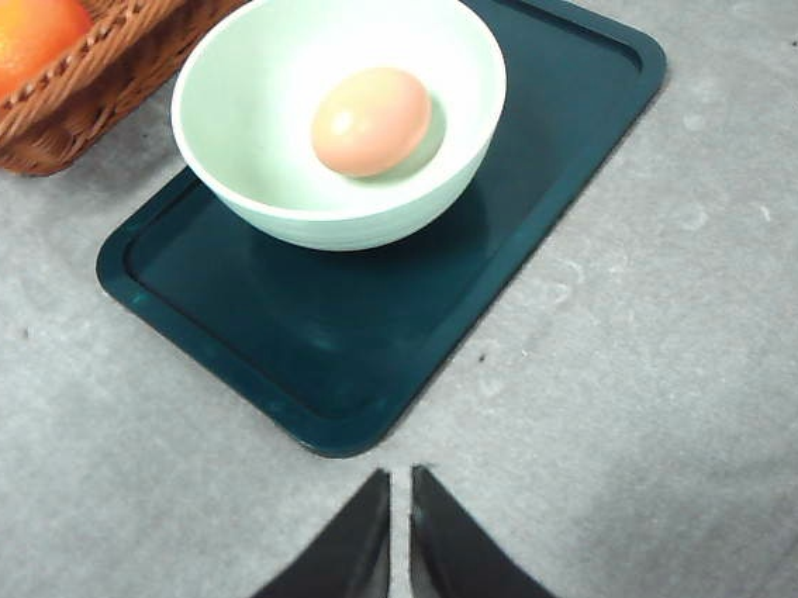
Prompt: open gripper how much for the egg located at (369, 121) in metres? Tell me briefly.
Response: Maybe 0.056 m.

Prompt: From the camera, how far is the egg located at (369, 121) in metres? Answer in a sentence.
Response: Its depth is about 0.273 m.

